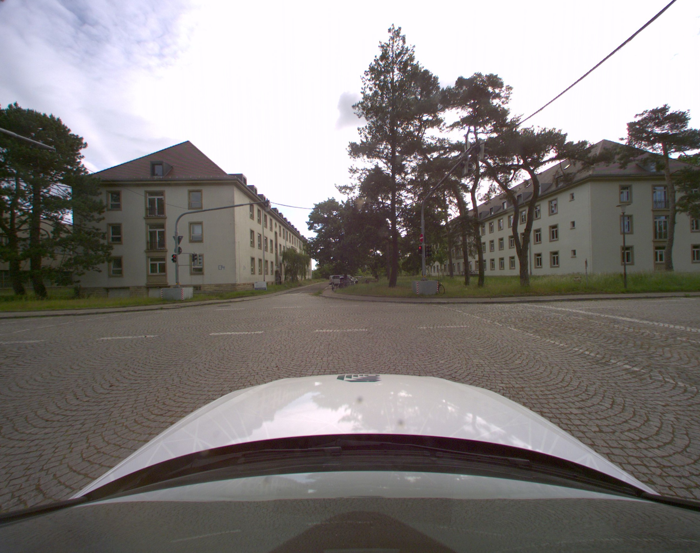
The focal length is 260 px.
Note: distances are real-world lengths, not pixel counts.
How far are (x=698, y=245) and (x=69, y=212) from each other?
67.3 m

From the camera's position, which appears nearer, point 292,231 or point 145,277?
point 145,277

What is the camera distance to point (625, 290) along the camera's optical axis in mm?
16065

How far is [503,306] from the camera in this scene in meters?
12.1

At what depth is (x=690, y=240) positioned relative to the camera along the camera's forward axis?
1190 inches

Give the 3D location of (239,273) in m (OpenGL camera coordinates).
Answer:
(-12.79, 0.15, -29.02)

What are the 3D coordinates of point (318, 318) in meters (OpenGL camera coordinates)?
(-1.35, -1.58, -9.62)

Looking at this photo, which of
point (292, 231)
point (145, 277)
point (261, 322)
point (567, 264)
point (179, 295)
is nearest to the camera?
point (261, 322)

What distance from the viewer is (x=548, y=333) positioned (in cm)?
664

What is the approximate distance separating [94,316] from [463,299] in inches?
752

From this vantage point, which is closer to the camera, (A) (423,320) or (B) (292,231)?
(A) (423,320)

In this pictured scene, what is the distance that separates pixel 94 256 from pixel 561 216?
168 ft

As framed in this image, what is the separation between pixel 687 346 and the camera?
17.5 feet

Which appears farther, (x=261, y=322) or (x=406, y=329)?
(x=261, y=322)

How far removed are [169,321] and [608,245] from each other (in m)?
41.3

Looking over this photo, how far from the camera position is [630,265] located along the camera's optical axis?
29.9 meters

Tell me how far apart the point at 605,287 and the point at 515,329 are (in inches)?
601

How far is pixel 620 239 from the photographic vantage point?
29.9 m

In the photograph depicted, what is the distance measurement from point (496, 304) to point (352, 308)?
712cm

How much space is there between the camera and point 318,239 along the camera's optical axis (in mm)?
38174

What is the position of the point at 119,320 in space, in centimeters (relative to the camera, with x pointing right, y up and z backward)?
(-948, -182, -1054)

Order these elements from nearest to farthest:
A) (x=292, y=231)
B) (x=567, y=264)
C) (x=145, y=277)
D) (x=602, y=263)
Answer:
(x=145, y=277)
(x=602, y=263)
(x=567, y=264)
(x=292, y=231)

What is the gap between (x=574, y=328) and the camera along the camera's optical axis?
710cm
